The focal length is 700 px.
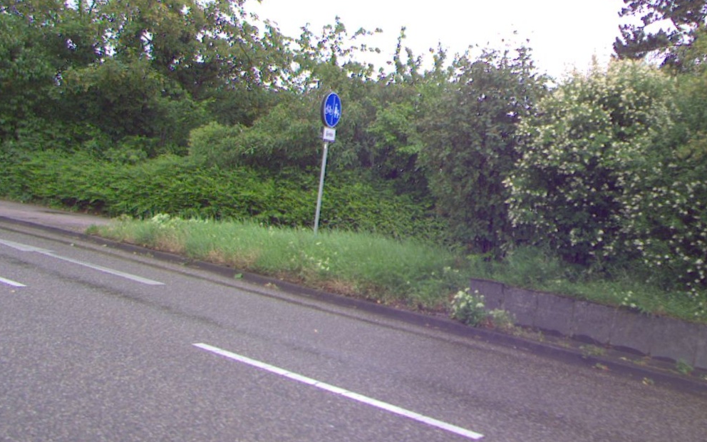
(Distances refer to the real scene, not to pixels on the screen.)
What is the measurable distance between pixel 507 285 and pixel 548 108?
245cm

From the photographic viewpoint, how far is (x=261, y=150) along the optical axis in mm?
18616

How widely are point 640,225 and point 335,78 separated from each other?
13.4m

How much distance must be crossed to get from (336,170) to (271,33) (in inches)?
314

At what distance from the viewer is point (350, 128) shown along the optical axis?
19.0 metres

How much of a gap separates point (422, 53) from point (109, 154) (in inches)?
359

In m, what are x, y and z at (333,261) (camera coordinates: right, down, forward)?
(-0.27, 0.59, 10.98)

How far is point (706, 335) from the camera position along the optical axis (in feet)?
24.2

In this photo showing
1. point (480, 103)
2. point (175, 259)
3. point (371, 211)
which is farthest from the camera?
point (371, 211)

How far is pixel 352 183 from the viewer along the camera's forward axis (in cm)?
1837

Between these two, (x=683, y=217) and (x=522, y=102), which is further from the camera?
(x=522, y=102)

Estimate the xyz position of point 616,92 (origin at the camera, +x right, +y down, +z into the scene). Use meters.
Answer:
(3.53, -1.67, 9.02)

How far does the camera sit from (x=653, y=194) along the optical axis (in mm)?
8105

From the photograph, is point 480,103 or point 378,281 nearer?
point 378,281

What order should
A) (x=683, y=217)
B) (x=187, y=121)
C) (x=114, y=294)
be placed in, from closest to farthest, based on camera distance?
(x=683, y=217) < (x=114, y=294) < (x=187, y=121)

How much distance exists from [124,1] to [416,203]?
41.9 ft

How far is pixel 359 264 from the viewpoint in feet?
34.6

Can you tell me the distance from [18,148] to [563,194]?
671 inches

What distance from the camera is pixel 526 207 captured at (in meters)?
9.50

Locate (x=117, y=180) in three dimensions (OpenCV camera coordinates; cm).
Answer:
(-613, -105, 1985)

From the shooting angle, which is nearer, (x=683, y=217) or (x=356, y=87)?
(x=683, y=217)

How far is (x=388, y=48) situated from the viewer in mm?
21230

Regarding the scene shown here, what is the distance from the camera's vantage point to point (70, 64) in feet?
76.6
